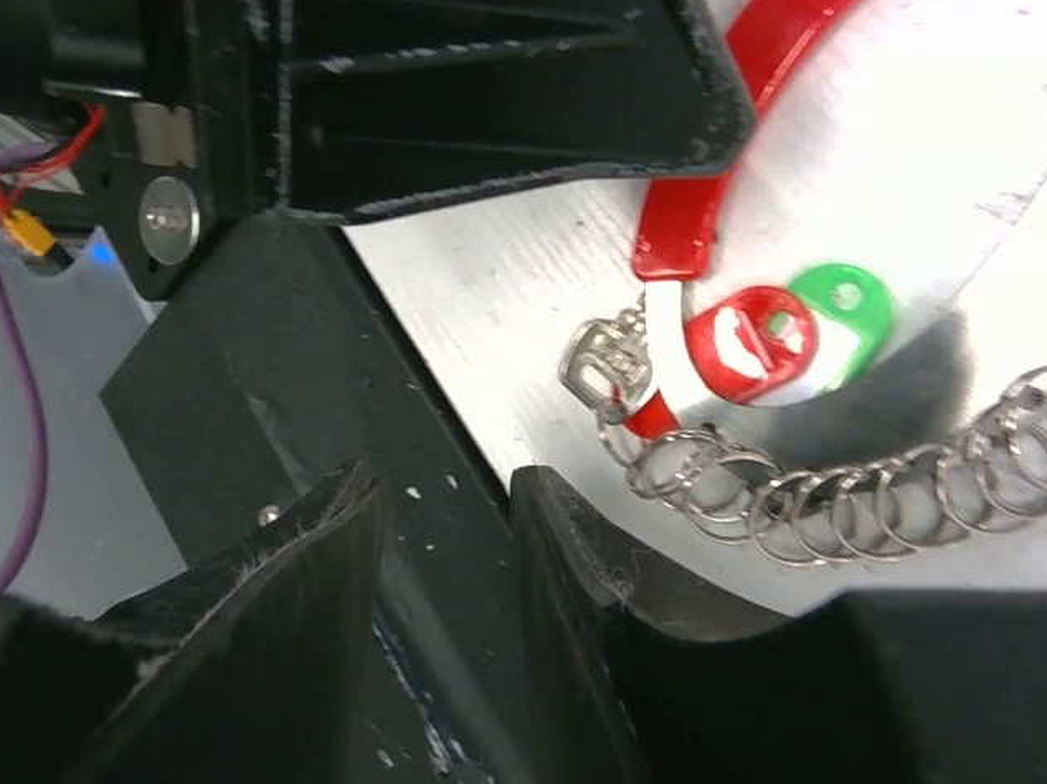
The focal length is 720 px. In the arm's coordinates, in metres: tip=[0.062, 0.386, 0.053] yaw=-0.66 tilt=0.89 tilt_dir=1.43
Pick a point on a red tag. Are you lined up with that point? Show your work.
Red tag: pixel (753, 355)
Spot straight below the gripper: (542, 435)
Gap right in the picture ≈ 0.052 m
Gap up in the picture ≈ 0.024 m
Picture right, in the arm's axes = (cos(yaw), sin(yaw)) = (cos(-0.66), sin(-0.66)) = (0.790, -0.613)
Picture up, in the arm's axes = (-sin(yaw), cos(yaw)) = (0.613, 0.790)
Move = gap right × picture right + gap up × picture up = 0.052 × (0.790, -0.613) + 0.024 × (0.613, 0.790) = (0.056, -0.013) m
Goal = tip + move = (0.062, 0.386) + (0.056, -0.013) = (0.118, 0.373) m
Length of the move = √(0.056² + (-0.013)²) = 0.057 m
Lined up (within 0.02 m)? 0.057 ≥ 0.02, so no
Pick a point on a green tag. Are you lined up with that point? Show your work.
Green tag: pixel (841, 289)
Spot straight below the gripper: (542, 435)
Gap right in the picture ≈ 0.069 m
Gap up in the picture ≈ 0.038 m
Picture right, in the arm's axes = (cos(yaw), sin(yaw)) = (cos(-0.66), sin(-0.66)) = (0.790, -0.613)
Picture up, in the arm's axes = (-sin(yaw), cos(yaw)) = (0.613, 0.790)
Move = gap right × picture right + gap up × picture up = 0.069 × (0.790, -0.613) + 0.038 × (0.613, 0.790) = (0.078, -0.012) m
Goal = tip + move = (0.062, 0.386) + (0.078, -0.012) = (0.140, 0.374) m
Length of the move = √(0.078² + (-0.012)²) = 0.079 m
Lined up (within 0.02 m)? 0.079 ≥ 0.02, so no
